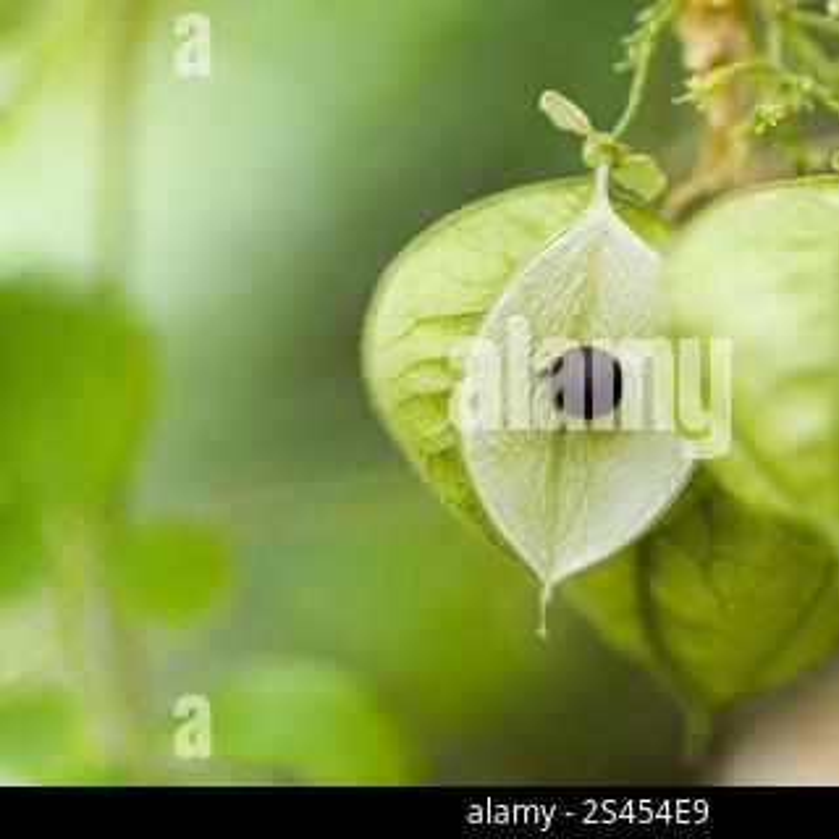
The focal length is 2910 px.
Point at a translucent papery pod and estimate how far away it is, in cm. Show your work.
Position in the image: (575, 399)
Edges: (544, 604), (601, 169)
Size in the image = √((601 - 544)² + (604 - 169)²) = 439 px
True size ≈ 3.0 cm
Distance = focal length × true size / size in the image = 2910 × 3.0 / 439 = 19.9 cm
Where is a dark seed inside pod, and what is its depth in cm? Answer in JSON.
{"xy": [585, 384], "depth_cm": 20.0}
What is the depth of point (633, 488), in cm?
20.3
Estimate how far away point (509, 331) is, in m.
0.202
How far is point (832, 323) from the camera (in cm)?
18.3
